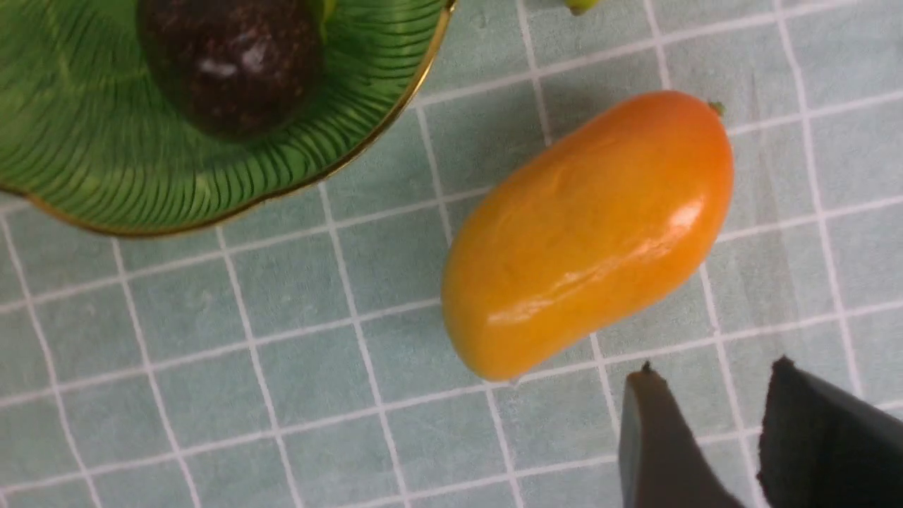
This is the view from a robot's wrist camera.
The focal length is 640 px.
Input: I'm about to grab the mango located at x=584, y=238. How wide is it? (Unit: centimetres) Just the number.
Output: 6.5
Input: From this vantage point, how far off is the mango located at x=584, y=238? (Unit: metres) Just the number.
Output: 0.210
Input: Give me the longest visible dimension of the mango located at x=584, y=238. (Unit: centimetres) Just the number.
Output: 11.6
